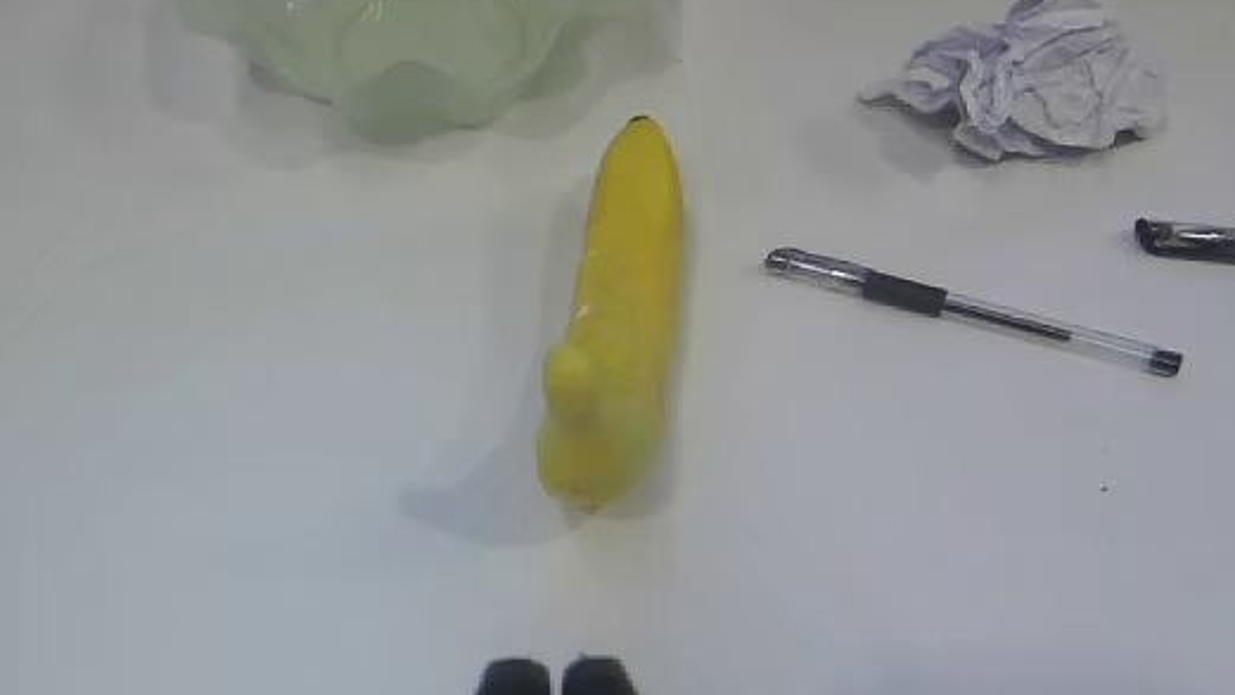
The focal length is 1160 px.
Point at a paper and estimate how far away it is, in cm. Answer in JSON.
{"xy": [1025, 72], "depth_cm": 46.3}
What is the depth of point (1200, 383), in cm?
41.9
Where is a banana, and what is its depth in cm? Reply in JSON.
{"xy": [619, 326], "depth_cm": 40.5}
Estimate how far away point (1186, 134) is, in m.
0.500
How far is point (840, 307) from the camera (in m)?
0.450
